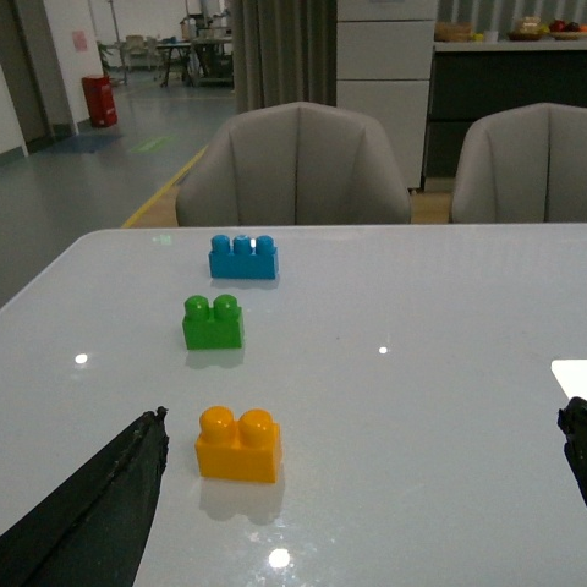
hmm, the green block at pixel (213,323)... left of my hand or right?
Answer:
left
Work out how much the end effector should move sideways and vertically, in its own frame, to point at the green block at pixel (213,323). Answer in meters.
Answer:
0.11 left, 0.22 down
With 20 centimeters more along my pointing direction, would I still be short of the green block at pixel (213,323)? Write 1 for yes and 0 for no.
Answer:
1
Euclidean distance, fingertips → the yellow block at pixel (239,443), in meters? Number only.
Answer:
0.30
